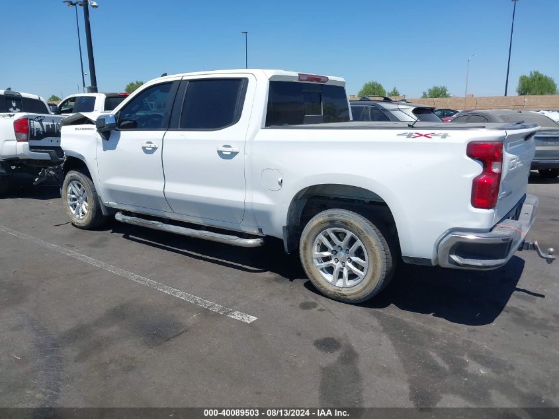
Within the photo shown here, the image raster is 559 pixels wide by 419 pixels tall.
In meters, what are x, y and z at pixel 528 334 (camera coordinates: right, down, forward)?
(1.98, 0.99, 3.63)

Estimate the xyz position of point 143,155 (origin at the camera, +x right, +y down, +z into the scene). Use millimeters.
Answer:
(-1567, -627, 5285)

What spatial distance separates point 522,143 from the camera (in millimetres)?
3887

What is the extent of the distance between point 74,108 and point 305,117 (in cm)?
833

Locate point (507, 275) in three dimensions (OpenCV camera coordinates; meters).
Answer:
(2.44, 0.70, 4.91)

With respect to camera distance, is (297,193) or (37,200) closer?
(297,193)

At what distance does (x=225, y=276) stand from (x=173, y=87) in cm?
219

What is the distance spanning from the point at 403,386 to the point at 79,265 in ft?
12.7

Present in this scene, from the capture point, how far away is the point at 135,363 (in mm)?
3252

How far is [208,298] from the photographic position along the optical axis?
4301 millimetres

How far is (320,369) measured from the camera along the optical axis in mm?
3166

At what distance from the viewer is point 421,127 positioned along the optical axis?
3602 millimetres

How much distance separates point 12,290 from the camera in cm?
454

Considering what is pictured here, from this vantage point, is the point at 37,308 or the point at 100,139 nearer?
the point at 37,308

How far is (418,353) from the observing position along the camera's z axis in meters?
3.36

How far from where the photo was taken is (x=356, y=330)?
3.70m

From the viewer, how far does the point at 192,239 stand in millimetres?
6172

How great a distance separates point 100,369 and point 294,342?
1.40 metres

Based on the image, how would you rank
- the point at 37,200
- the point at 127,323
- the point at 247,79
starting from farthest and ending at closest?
the point at 37,200, the point at 247,79, the point at 127,323

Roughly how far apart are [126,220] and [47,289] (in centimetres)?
136

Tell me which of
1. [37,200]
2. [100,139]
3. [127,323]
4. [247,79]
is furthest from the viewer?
[37,200]

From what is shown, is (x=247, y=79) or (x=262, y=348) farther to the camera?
(x=247, y=79)

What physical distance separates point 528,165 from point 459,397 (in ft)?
8.38
